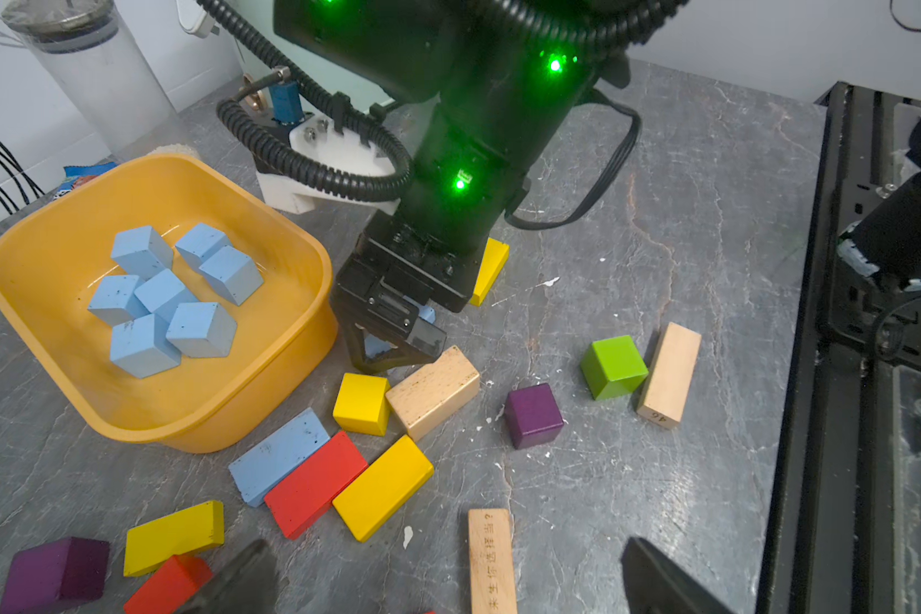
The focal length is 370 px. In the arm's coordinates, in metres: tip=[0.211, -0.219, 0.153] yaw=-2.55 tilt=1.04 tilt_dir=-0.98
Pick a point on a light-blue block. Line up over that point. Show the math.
Light-blue block: at (279, 454)
Where the gripper would land: (450, 572)
Error right in the picture ≈ -0.112 m
Error up in the picture ≈ 0.062 m
Picture right, in the arm's axes = (cos(yaw), sin(yaw)) = (cos(-2.55), sin(-2.55)) = (-0.830, -0.558)
Picture up, in the arm's axes = (-sin(yaw), cos(yaw)) = (0.558, -0.830)
Move = error right · picture right + error up · picture up = -0.112 · (-0.830, -0.558) + 0.062 · (0.558, -0.830) = (0.128, 0.011) m
Target = tip + move = (0.211, -0.219) + (0.128, 0.011) = (0.339, -0.208) m
Distance to move = √(0.128² + 0.011²) = 0.128 m
Lined up already (within 0.02 m)? 0.128 ≥ 0.02, so no
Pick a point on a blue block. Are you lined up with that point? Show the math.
Blue block: at (115, 304)
Where the gripper would land: (450, 572)
Error right in the picture ≈ -0.255 m
Error up in the picture ≈ 0.165 m
Picture right, in the arm's axes = (cos(yaw), sin(yaw)) = (cos(-2.55), sin(-2.55)) = (-0.830, -0.558)
Picture up, in the arm's axes = (-sin(yaw), cos(yaw)) = (0.558, -0.830)
Move = error right · picture right + error up · picture up = -0.255 · (-0.830, -0.558) + 0.165 · (0.558, -0.830) = (0.304, 0.005) m
Target = tip + move = (0.211, -0.219) + (0.304, 0.005) = (0.515, -0.214) m
Distance to move = √(0.304² + 0.005²) = 0.304 m
Lined up (within 0.02 m)? 0.304 ≥ 0.02, so no
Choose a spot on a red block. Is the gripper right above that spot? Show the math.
Red block: at (301, 498)
Where the gripper would land: (450, 572)
Error right in the picture ≈ -0.092 m
Error up in the picture ≈ 0.037 m
Picture right, in the arm's axes = (cos(yaw), sin(yaw)) = (cos(-2.55), sin(-2.55)) = (-0.830, -0.558)
Picture up, in the arm's axes = (-sin(yaw), cos(yaw)) = (0.558, -0.830)
Move = error right · picture right + error up · picture up = -0.092 · (-0.830, -0.558) + 0.037 · (0.558, -0.830) = (0.097, 0.021) m
Target = tip + move = (0.211, -0.219) + (0.097, 0.021) = (0.308, -0.198) m
Distance to move = √(0.097² + 0.021²) = 0.099 m
Lined up (within 0.02 m)? 0.099 ≥ 0.02, so no
